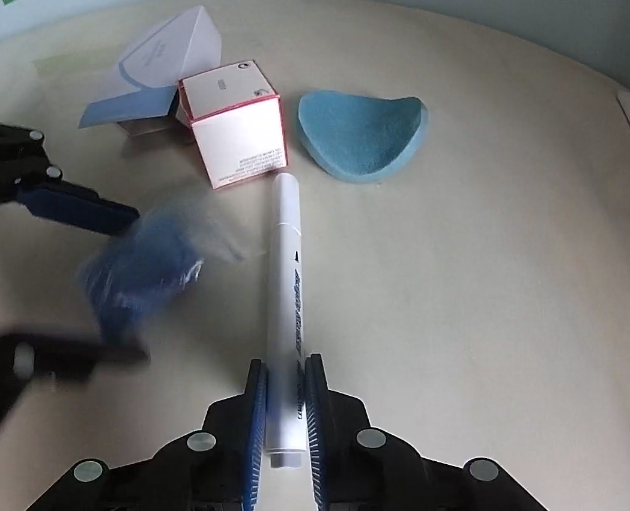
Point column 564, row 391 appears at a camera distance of 11.8 cm.
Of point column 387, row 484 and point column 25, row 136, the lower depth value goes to point column 387, row 484.
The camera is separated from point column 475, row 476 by 6.3 cm.
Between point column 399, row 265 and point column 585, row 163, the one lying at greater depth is point column 585, row 163.
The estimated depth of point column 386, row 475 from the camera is 6.4 cm.
